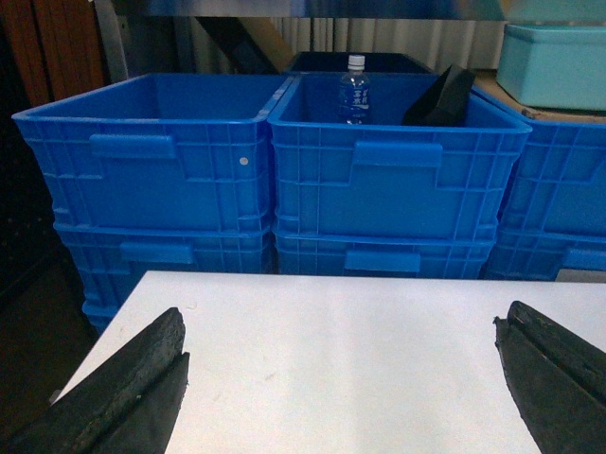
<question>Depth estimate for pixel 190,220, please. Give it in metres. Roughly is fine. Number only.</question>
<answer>0.52</answer>
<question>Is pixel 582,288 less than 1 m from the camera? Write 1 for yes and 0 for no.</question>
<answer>1</answer>
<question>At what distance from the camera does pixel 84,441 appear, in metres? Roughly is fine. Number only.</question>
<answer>0.06</answer>
